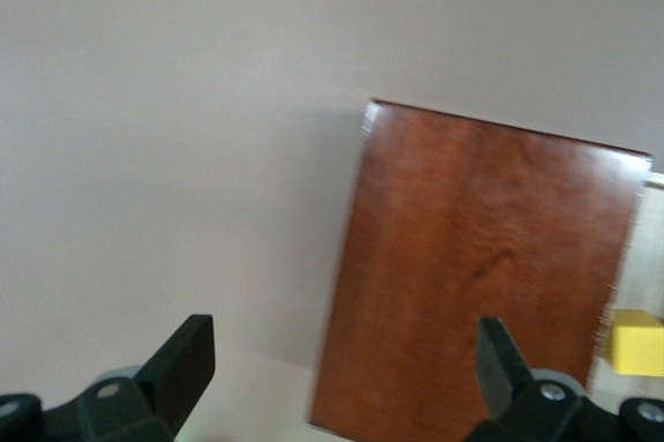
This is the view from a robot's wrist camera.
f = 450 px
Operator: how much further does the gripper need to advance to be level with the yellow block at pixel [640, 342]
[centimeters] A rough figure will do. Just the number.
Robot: 27
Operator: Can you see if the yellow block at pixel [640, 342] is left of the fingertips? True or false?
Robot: False.
